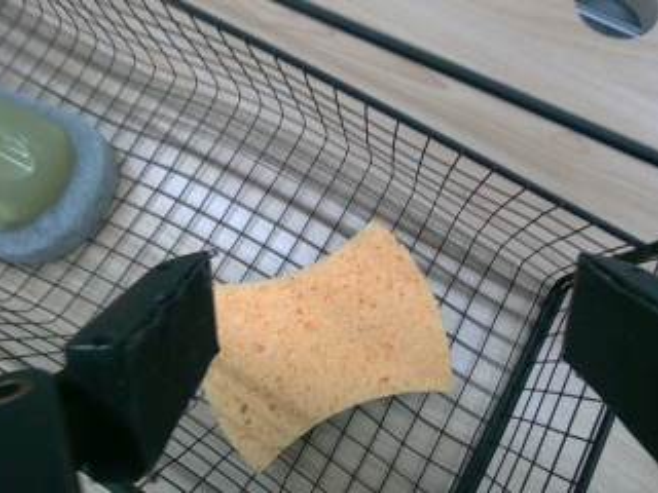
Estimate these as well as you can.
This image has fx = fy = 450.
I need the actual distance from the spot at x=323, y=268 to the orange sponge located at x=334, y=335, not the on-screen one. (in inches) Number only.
1.1
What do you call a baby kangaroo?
A joey
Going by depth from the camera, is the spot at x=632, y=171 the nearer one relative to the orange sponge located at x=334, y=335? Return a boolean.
False
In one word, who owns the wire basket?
Unknown
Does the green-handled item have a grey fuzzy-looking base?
Yes, its base is grey and looks fuzzy.
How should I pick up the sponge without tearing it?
Grip it gently around its narrow middle.
